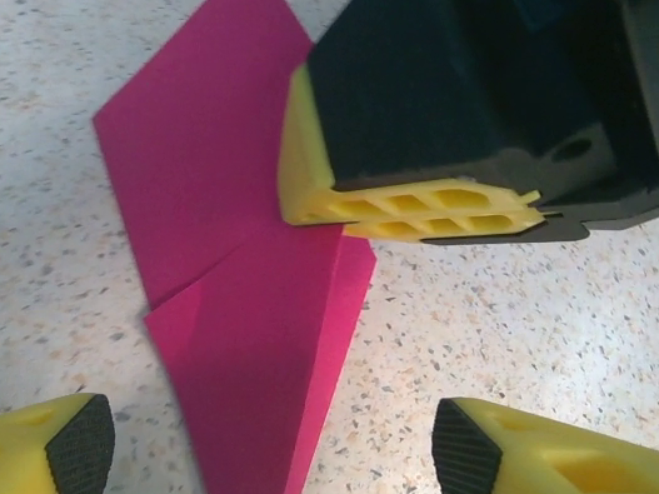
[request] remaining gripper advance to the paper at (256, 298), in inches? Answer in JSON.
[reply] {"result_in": 2.1}
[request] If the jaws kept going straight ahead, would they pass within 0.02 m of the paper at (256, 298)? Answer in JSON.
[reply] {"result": true}
